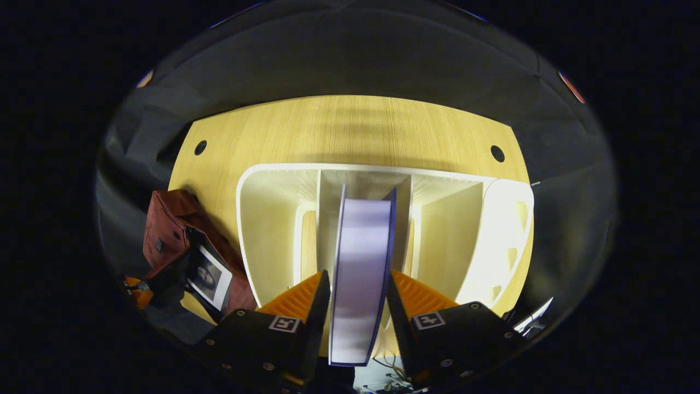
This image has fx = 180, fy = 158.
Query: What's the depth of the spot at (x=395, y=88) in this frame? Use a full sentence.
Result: The spot at (x=395, y=88) sits 28.3 centimetres from the camera.
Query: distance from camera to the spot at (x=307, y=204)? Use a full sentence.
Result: Relative to the camera, the spot at (x=307, y=204) sits at a depth of 31.0 centimetres.
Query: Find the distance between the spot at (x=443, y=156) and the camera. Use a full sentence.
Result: Relative to the camera, the spot at (x=443, y=156) sits at a depth of 31.1 centimetres.
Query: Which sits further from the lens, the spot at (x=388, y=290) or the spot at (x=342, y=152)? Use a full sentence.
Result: Between the spot at (x=388, y=290) and the spot at (x=342, y=152), the one that lies farther from the camera is the spot at (x=342, y=152).
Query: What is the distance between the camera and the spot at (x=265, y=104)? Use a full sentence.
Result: The spot at (x=265, y=104) has a depth from the camera of 36.2 centimetres.
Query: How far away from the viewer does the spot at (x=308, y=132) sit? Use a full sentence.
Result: The depth of the spot at (x=308, y=132) is 33.5 centimetres.
